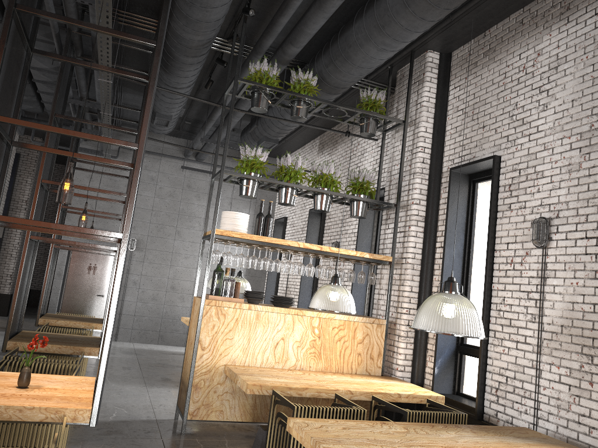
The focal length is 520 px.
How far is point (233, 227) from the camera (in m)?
6.154
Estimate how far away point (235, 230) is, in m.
6.147
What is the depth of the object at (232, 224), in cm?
618.0
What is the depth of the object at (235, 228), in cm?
617.2
